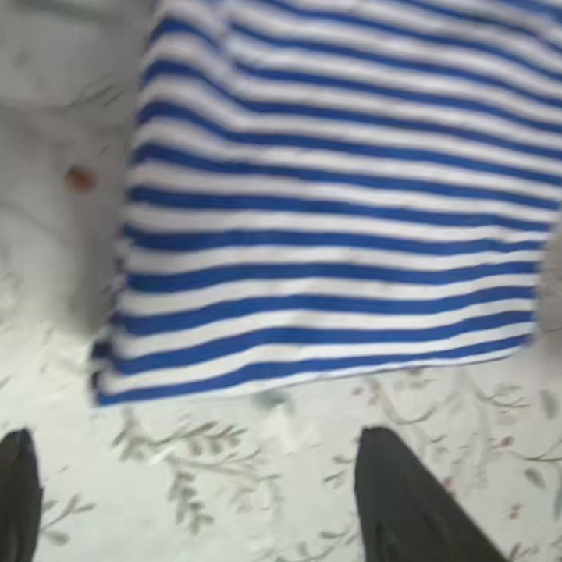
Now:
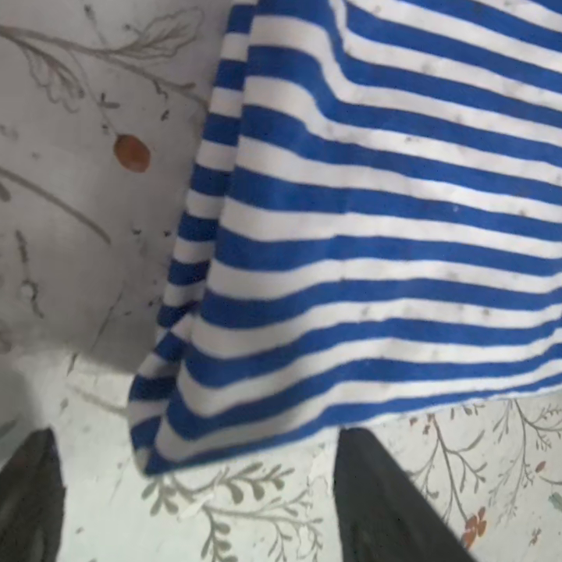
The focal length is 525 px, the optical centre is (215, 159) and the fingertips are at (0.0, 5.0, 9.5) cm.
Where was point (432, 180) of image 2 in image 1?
[325, 184]
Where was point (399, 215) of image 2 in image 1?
[293, 211]
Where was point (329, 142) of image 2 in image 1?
[223, 162]
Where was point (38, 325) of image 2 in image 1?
[20, 306]
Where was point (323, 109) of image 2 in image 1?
[217, 138]
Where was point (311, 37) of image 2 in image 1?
[191, 89]
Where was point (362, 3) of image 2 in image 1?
[243, 58]
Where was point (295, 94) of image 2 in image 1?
[188, 129]
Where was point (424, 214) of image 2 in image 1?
[318, 210]
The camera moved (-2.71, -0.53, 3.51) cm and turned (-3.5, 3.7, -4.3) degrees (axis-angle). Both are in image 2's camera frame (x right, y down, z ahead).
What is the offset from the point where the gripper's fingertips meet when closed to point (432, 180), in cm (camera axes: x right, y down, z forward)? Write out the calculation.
Same point in image 1: (325, 184)
Lens distortion: small
Corrected for the turn = (325, 184) rotated by (3.5, -3.7, 4.3) degrees = (289, 159)
Shift in x = 289 − 432 = -143 px
Pixels from centre = 289 − 215 = 74 px
Depth = (focal length × move right − pixels from centre × move ahead) / shift = (525 × (-2.71) − 74 × 3.51) / (-143) = (-1422.75 − 259.74) / (-143) = -1682.49 / (-143) = 11.8 cm
Right of the camera = (x − centre x) × depth / focal length = (432 − 215) × 11.8 / 525 = 4.9 cm
Down from the camera = (y − centre y) × depth / focal length = (180 − 159) × 11.8 / 525 = 0.5 cm
Offset = (right, down, depth) − fingertips = (4.9, 0.5, 11.8) − (0.0, 5.0, 9.5) = (4.9, -4.5, 2.3) cm
Between the fingers? no
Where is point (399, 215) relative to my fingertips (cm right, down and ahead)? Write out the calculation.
Same point in image 1: (293, 211)
Lens distortion: small
Corrected for the turn = (293, 211) rotated by (3.5, -3.7, 4.3) degrees = (256, 183)
Shift in x = 256 − 399 = -143 px
Pixels from centre = 256 − 215 = 41 px
Depth = (focal length × move right − pixels from centre × move ahead) / shift = (525 × (-2.71) − 41 × 3.51) / (-143) = (-1422.75 − 143.91) / (-143) = -1566.66 / (-143) = 11.0 cm
Right of the camera = (x − centre x) × depth / focal length = (399 − 215) × 11.0 / 525 = 3.9 cm
Down from the camera = (y − centre y) × depth / focal length = (215 − 159) × 11.0 / 525 = 1.2 cm
Offset = (right, down, depth) − fingertips = (3.9, 1.2, 11.0) − (0.0, 5.0, 9.5) = (3.9, -3.8, 1.5) cm
Between the fingers? no
